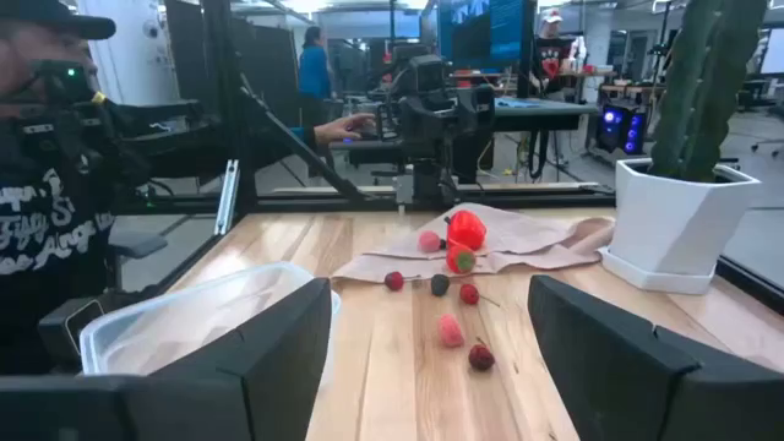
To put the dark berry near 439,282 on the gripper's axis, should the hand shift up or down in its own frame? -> Down.
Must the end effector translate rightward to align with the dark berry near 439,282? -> Yes.
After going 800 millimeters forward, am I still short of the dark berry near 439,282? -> No.
